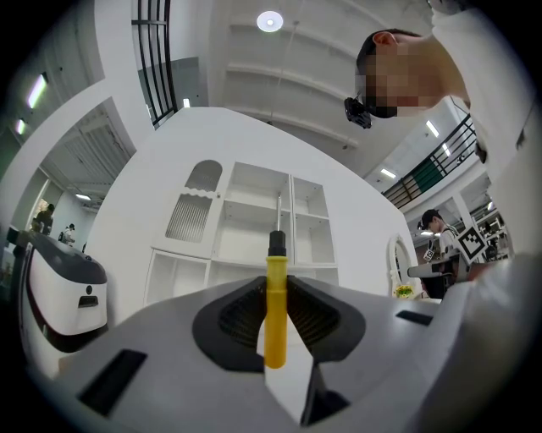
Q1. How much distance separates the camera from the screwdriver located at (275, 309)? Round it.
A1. 0.1 metres

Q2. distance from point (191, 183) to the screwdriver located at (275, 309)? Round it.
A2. 0.8 metres

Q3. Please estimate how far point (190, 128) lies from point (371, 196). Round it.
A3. 2.6 metres

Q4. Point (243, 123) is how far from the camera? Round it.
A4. 1.6 metres

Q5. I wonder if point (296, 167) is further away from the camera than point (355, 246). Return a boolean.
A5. true

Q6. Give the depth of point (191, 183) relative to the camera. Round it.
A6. 0.6 metres

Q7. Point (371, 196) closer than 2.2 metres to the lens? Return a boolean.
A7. true

